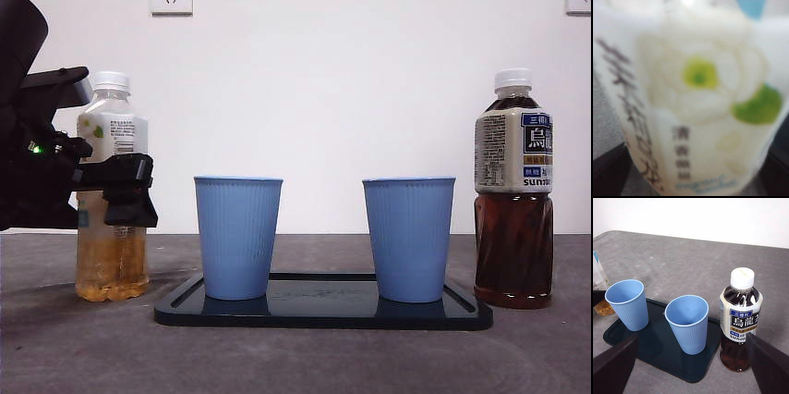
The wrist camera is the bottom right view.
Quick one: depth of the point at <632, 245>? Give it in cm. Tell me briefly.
The distance from the camera to the point at <632, 245> is 83.3 cm.
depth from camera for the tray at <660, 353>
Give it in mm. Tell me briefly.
The distance between the lens and the tray at <660, 353> is 399 mm.
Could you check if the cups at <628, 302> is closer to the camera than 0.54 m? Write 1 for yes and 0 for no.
1
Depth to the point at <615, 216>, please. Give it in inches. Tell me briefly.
In camera coordinates, the point at <615, 216> has a depth of 36.4 in.
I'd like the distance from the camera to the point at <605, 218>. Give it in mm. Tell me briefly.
The depth of the point at <605, 218> is 960 mm.
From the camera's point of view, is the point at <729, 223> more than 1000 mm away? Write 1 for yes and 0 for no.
0
